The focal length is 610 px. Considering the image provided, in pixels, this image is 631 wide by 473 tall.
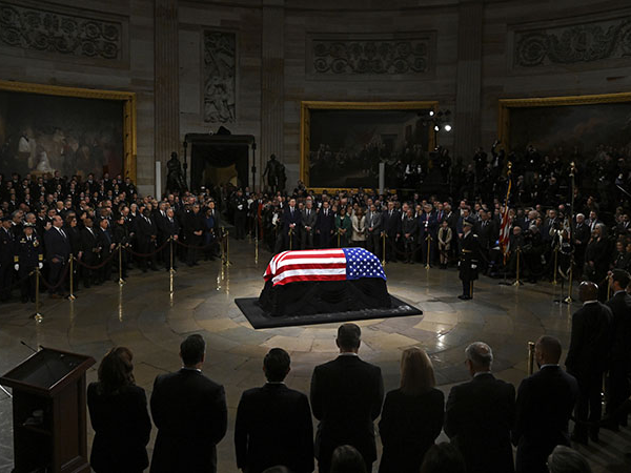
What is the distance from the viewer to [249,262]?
17.2 m

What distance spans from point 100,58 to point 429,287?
17.4 m

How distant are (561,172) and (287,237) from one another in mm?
9788

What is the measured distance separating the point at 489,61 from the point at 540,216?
465 inches

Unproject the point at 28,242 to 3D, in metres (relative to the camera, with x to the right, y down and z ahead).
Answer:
(-5.65, 0.11, 12.11)

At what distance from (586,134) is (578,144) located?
1.47 ft

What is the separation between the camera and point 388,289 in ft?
44.9

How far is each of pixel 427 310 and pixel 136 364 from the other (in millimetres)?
5712

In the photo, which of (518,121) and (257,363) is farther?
(518,121)

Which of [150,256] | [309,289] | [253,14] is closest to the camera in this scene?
[309,289]

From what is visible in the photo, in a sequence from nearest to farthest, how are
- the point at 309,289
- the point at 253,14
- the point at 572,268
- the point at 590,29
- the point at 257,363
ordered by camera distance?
the point at 257,363
the point at 309,289
the point at 572,268
the point at 590,29
the point at 253,14

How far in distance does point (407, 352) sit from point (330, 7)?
2552cm

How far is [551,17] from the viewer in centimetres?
2341

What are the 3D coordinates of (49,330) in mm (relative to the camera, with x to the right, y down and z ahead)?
(-4418, 1566, 10210)

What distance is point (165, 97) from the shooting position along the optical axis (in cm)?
2579

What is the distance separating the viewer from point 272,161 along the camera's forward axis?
26052 mm

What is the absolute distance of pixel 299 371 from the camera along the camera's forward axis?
27.3ft

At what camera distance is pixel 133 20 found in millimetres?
24985

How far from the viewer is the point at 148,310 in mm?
11651

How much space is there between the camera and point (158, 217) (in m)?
16.1

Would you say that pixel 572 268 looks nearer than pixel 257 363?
No

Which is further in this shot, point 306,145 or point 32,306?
point 306,145

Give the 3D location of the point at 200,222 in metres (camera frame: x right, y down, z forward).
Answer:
(-3.20, -0.39, 16.99)
